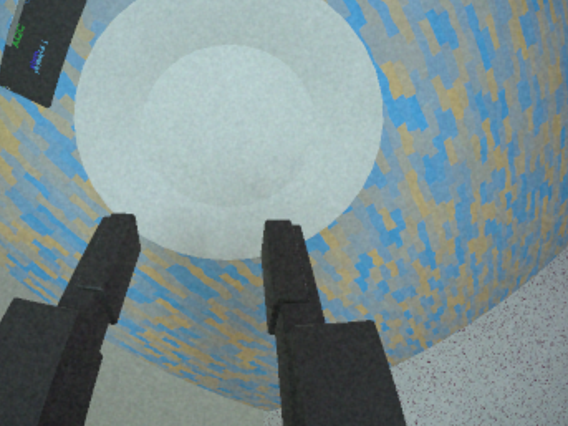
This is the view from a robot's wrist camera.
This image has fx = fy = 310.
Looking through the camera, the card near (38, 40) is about 5 inches away.
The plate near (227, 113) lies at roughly 8 inches from the camera.
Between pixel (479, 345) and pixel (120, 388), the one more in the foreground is pixel (479, 345).
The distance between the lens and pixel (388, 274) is 13 inches.
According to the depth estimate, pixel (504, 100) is 9 inches from the camera.
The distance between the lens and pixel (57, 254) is 10 inches.
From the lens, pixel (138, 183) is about 8 inches away.
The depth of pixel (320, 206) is 9 inches.
